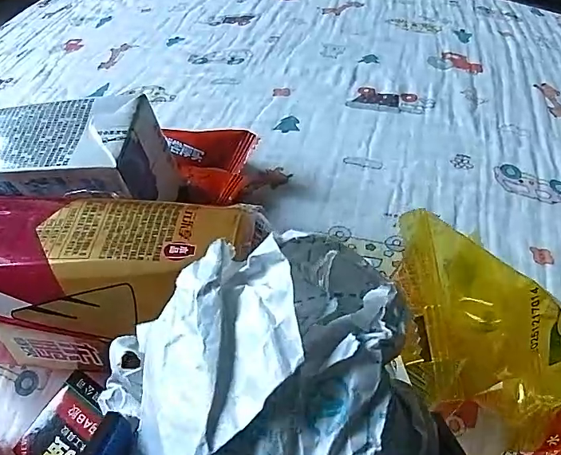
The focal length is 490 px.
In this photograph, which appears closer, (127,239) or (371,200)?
(127,239)

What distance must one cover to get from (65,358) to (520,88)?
35.3 centimetres

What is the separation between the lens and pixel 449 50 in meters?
0.38

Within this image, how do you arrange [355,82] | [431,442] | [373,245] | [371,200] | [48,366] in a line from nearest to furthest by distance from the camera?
[431,442]
[48,366]
[373,245]
[371,200]
[355,82]

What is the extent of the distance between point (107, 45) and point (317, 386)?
0.46 meters

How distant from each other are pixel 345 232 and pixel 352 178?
1.62 inches

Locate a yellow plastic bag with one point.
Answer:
[479,311]

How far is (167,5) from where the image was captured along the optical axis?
50.4 cm

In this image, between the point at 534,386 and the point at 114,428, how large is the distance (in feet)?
0.35

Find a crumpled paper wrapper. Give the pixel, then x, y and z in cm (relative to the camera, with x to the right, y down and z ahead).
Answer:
(271, 446), at (-0.1, 3.6, 7.5)

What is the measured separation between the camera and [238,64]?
1.229 ft

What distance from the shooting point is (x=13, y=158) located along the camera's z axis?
0.612 ft

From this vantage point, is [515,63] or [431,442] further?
[515,63]

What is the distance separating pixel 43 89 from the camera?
0.39m

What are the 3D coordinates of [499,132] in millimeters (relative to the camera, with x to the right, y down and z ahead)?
(142, -65, 296)

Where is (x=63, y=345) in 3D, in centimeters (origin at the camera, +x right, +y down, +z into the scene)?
(-7.9, 4.1, 16.3)

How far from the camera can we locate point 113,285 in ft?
0.50

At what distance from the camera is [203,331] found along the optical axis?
8.4 centimetres

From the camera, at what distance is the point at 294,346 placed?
0.251 ft
